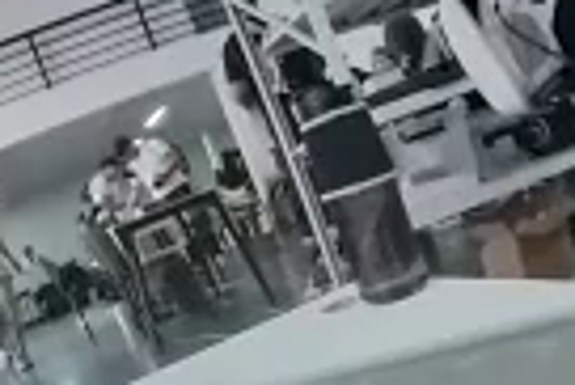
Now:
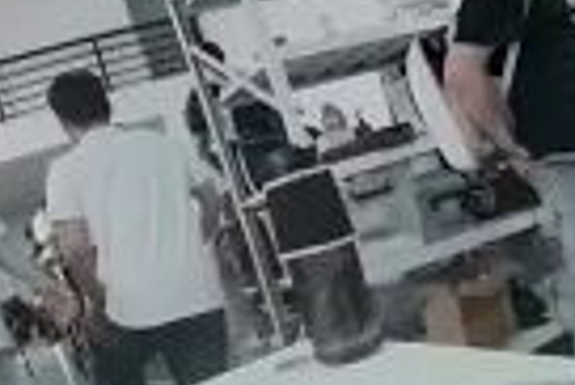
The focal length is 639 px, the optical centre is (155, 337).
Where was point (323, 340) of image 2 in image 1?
[368, 280]
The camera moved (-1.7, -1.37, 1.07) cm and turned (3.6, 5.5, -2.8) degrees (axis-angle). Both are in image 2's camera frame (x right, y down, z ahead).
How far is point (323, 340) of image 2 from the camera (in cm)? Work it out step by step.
Match in image 1: (368, 280)
Lens distortion: too large to triangulate
Depth ≈ 73.5 cm
